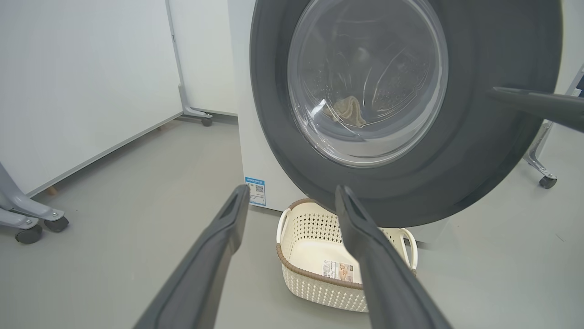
| the basket at (315, 247) observed depth | 0.652m. |
| depth at the clothes at (349, 110) | 0.572m. |
| Euclidean distance the basket at (315, 247) to the clothes at (349, 110) | 0.401m. |
| Euclidean distance pixel (96, 220) to pixel (114, 94) | 0.563m. |
| less depth (pixel (528, 230) vs pixel (142, 164)) | Pixel (528, 230). |
| distance between pixel (152, 37) and pixel (142, 164) | 0.633m. |
